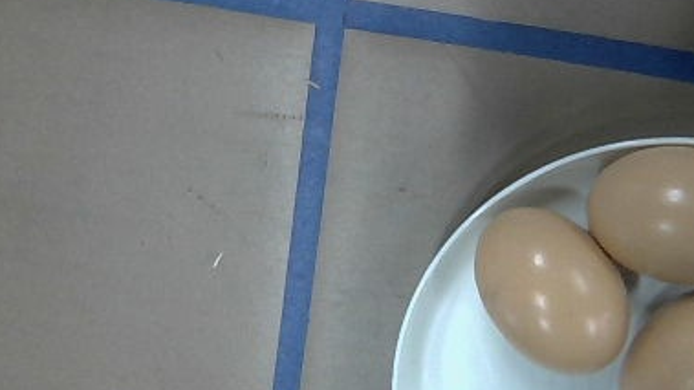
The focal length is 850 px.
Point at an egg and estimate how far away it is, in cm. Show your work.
Location: (550, 286)
Opposite edges: (492, 222), (611, 361)
Size in pixels = √((611 - 492)² + (361 - 222)²) = 183 px
Actual size ≈ 5.6 cm
Depth = focal length × actual size / size in pixels = 850 × 5.6 / 183 = 26.0 cm
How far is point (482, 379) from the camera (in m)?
0.302
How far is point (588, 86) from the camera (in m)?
0.280
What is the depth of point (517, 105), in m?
0.284
